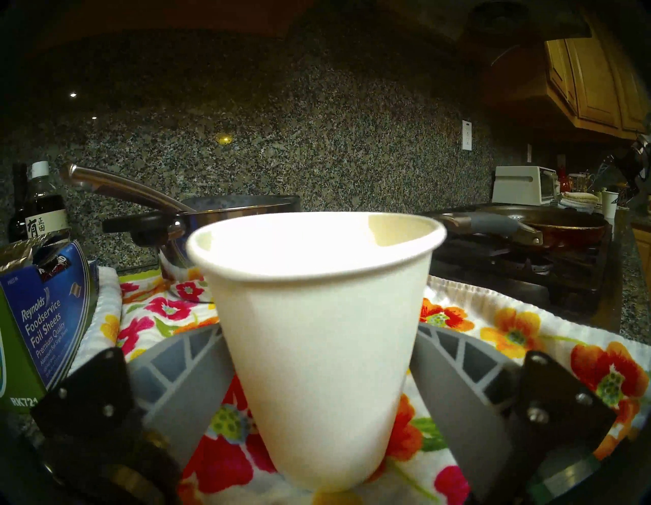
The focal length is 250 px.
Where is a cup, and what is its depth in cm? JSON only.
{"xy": [346, 349], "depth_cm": 6.3}
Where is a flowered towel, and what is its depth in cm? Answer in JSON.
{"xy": [229, 468], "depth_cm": 9.4}
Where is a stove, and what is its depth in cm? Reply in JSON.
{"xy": [561, 281], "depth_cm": 20.5}
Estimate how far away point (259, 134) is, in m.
0.50
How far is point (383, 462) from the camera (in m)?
0.10
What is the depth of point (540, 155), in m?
1.43
